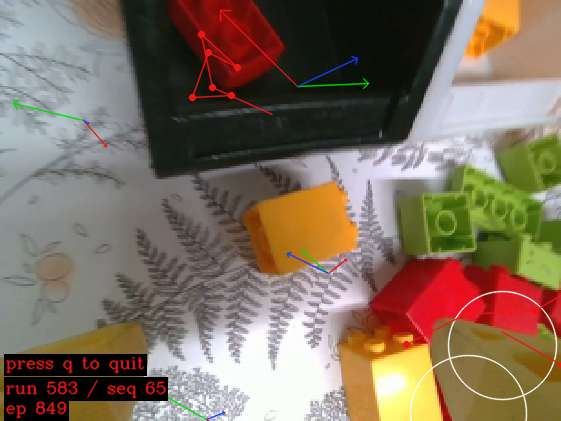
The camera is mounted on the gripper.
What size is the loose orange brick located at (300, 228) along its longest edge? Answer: 4.8 centimetres.
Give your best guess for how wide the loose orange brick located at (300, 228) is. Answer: 3.1 centimetres.
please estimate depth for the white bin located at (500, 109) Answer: 18.3 centimetres.
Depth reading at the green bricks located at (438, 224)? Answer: 18.6 centimetres.
